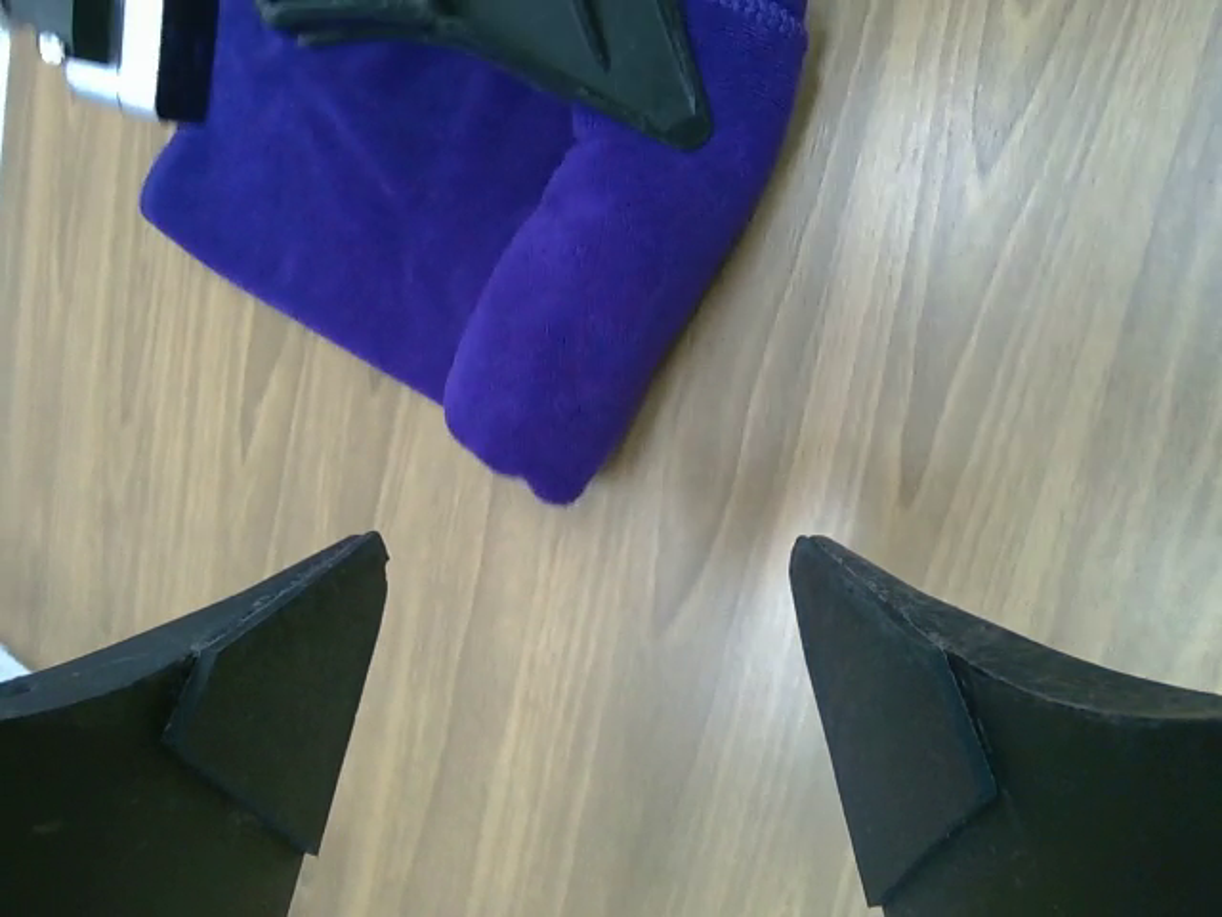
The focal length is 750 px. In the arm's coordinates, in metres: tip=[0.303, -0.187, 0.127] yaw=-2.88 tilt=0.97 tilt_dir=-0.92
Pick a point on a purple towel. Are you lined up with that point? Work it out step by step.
Purple towel: at (516, 201)
Going straight down, the gripper lands at: (761, 510)
Gap right in the image ≈ -0.090 m
Gap up in the image ≈ 0.113 m
Image right, in the arm's axes = (cos(yaw), sin(yaw)) = (cos(-2.88), sin(-2.88)) = (-0.966, -0.259)
Image up, in the arm's axes = (-sin(yaw), cos(yaw)) = (0.259, -0.966)
Move = gap right × image right + gap up × image up = -0.090 × (-0.966, -0.259) + 0.113 × (0.259, -0.966) = (0.116, -0.086) m
New position = tip + move = (0.303, -0.187) + (0.116, -0.086) = (0.419, -0.273) m
Distance to move = √(0.116² + (-0.086)²) = 0.144 m
Lined up (within 0.02 m)? 0.144 ≥ 0.02, so no
